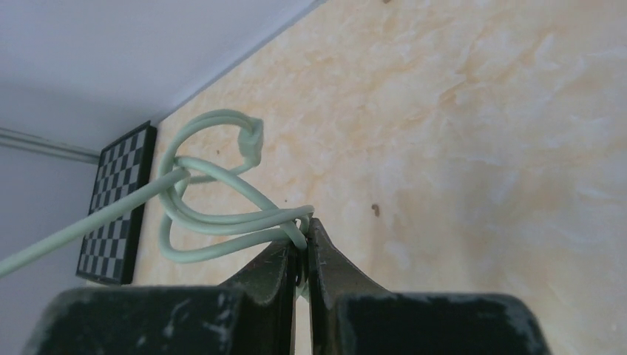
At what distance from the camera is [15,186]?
0.73m

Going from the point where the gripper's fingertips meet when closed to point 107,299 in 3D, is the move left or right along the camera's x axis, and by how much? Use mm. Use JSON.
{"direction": "left", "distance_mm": 18}

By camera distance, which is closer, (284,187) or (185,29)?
(284,187)

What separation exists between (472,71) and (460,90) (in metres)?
0.02

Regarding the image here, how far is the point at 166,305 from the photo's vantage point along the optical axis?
1.31 inches

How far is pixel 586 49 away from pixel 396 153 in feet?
0.44

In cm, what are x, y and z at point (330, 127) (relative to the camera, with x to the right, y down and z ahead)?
(1.7, -5.2, 32.3)

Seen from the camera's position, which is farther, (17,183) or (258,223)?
(17,183)

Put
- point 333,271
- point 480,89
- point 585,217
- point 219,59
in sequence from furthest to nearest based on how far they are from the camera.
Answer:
1. point 219,59
2. point 480,89
3. point 585,217
4. point 333,271

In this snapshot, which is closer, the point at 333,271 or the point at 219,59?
the point at 333,271

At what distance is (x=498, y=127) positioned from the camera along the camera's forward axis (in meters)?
0.22

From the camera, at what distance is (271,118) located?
1.288 ft

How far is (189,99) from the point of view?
0.57 meters

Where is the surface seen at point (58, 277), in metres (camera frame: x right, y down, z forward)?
(-0.606, 0.233, 0.751)

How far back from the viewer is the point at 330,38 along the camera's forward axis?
0.35 m

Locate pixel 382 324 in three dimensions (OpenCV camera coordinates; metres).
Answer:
(0.007, 0.015, 0.032)

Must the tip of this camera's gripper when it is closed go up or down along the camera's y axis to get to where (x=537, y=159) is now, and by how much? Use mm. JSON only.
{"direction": "up", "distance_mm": 33}

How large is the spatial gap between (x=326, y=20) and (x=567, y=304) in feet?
1.10

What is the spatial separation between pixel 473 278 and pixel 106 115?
74.3 centimetres

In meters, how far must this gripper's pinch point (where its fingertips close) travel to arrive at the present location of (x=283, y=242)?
0.04

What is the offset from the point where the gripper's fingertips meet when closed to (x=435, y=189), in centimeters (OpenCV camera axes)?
(9.5, -1.3, 8.8)

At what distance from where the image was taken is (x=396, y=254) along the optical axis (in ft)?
0.81

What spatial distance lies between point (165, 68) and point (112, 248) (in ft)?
1.18

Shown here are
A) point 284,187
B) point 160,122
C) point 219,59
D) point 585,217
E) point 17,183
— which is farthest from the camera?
point 17,183

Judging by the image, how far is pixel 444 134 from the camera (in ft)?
0.79

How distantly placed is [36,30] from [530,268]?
638 millimetres

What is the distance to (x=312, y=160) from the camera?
0.33 m
